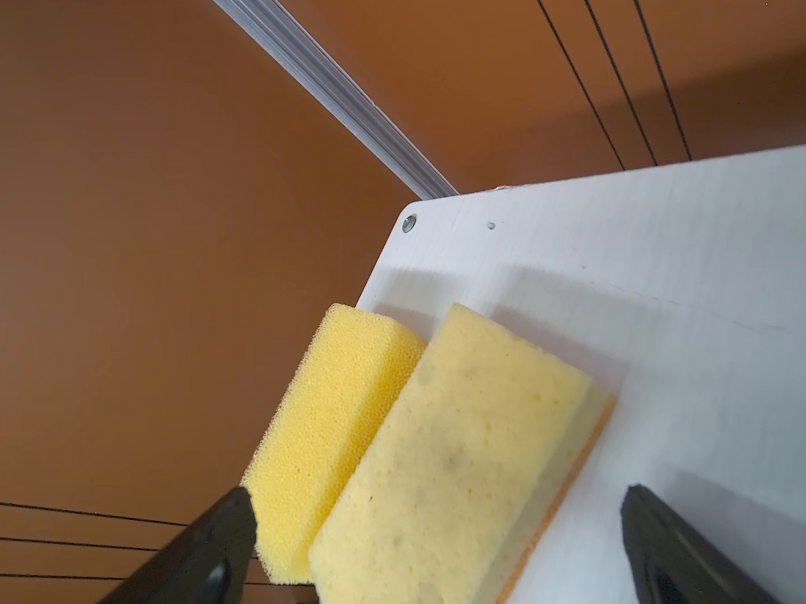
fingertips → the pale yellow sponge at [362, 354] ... 9.6 cm
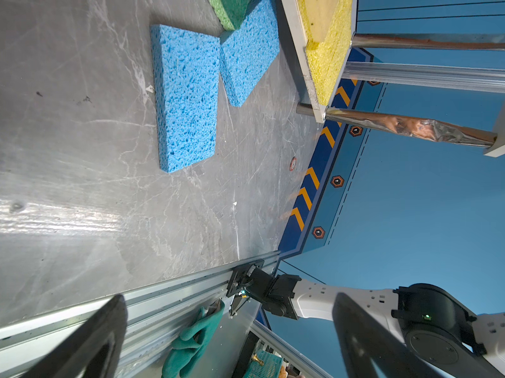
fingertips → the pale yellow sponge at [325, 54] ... 33.5 cm
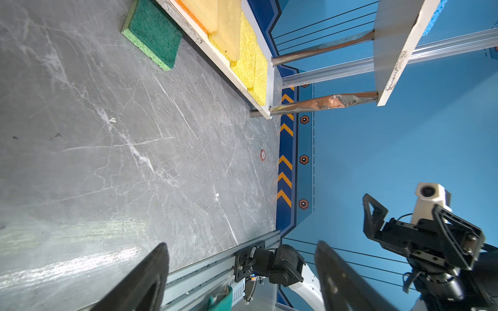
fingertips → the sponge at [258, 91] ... 37.9 cm
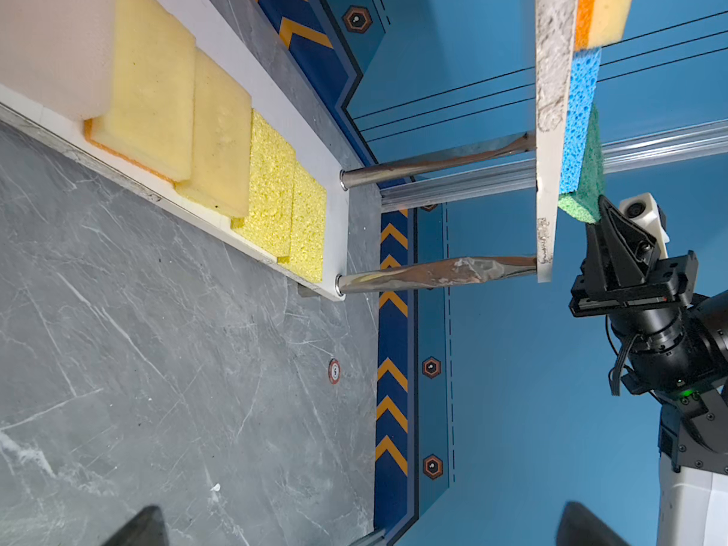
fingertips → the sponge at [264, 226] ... 34.8 cm
